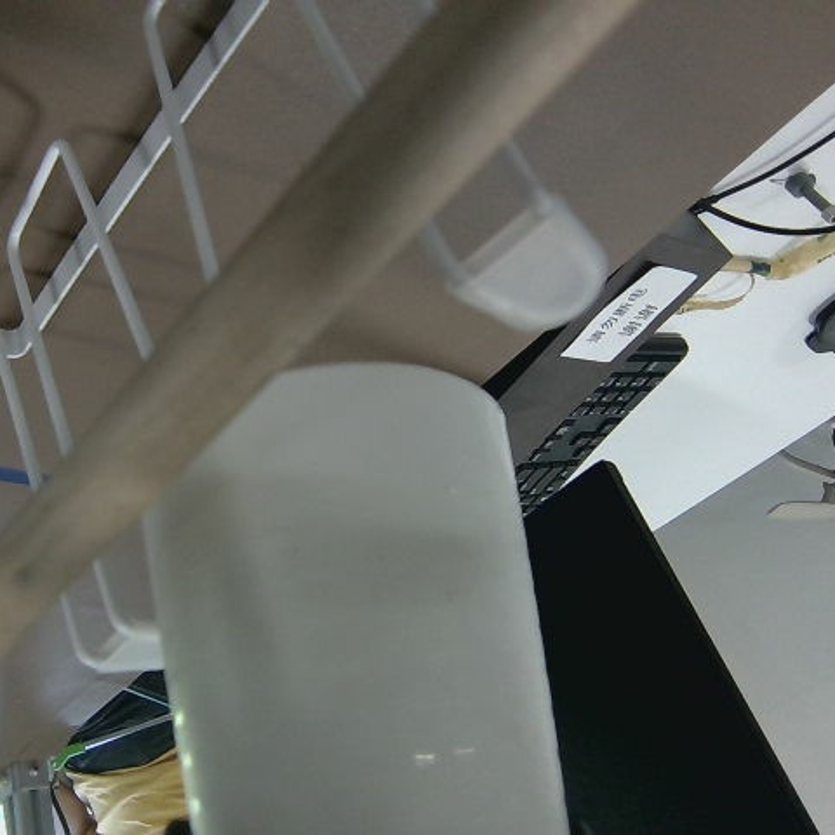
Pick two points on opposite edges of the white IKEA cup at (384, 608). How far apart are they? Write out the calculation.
True size ≈ 6.0 cm
Opposite edges: (165, 640), (531, 588)
Size in pixels = sqrt((531 - 165)^2 + (640 - 588)^2) = 370 px
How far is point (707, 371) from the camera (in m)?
0.746
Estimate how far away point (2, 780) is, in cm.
68.2
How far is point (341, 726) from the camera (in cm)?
10.9
